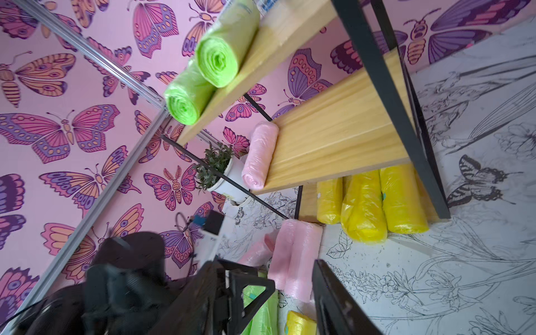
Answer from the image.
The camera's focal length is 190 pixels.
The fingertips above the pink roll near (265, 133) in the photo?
no
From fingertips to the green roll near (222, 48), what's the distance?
19.6 cm
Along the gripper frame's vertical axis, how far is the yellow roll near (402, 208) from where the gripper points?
down 10.1 cm
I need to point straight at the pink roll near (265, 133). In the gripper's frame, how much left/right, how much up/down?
right 0.1 cm / down 3.4 cm
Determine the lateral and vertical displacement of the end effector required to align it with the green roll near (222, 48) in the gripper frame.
left 4.4 cm / up 10.1 cm
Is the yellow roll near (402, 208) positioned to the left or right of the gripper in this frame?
right
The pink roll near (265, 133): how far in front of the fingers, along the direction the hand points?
31.7 cm
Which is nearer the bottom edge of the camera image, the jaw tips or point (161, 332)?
point (161, 332)
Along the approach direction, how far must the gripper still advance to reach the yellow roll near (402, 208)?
17.3 cm
